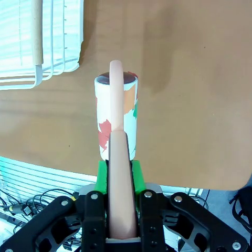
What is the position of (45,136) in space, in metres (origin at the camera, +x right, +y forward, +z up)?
(-0.195, 0.437, -0.026)

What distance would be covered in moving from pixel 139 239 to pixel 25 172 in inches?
27.55

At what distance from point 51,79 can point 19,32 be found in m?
0.135

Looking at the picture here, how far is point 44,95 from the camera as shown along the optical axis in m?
0.388

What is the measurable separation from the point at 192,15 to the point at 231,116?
209mm

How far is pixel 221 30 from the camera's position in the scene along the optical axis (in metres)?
0.278

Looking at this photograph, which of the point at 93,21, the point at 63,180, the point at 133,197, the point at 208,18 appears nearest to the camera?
the point at 133,197

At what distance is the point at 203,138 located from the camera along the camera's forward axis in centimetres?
37.4

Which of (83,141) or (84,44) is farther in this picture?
(83,141)

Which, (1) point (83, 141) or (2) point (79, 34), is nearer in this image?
(2) point (79, 34)

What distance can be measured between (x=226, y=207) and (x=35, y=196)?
5.592 feet

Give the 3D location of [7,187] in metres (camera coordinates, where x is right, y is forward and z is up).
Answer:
(-0.545, 0.722, -0.281)

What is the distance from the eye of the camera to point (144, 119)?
0.377 meters

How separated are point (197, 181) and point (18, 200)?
77.7 centimetres

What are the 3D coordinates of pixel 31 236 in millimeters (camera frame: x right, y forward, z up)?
(-47, 76, -55)

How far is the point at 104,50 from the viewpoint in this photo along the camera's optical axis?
0.329 m

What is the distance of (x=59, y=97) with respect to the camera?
38.5 cm

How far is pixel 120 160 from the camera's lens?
13.5 cm

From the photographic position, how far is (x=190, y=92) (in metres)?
0.338

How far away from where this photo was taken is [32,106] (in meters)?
0.406

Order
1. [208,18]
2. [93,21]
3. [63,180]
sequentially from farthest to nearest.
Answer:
1. [63,180]
2. [93,21]
3. [208,18]

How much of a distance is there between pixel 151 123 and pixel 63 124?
0.194 meters

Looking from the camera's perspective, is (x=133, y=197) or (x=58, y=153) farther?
(x=58, y=153)
